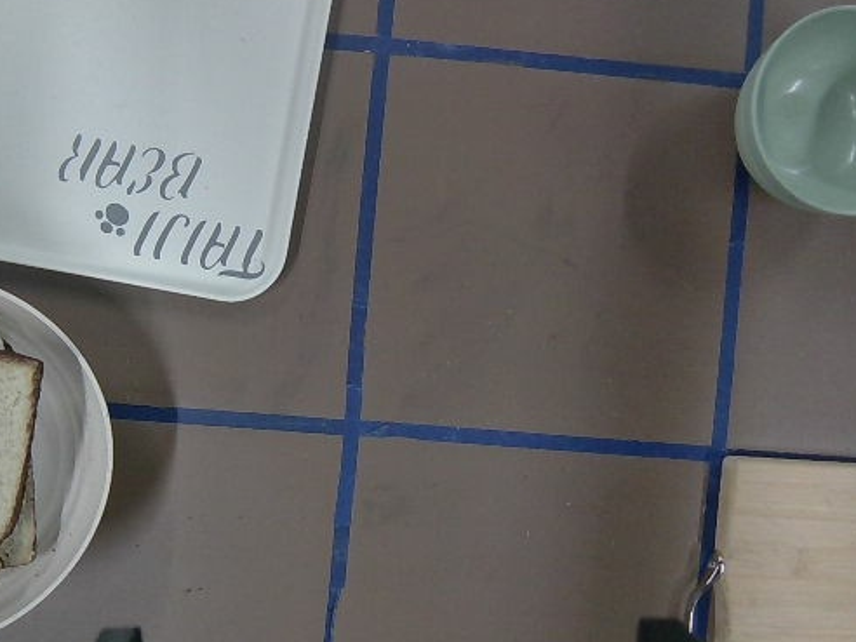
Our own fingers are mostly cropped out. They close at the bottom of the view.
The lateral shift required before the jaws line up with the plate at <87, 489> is 0.157 m left.
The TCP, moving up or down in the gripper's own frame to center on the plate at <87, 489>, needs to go 0.064 m down.
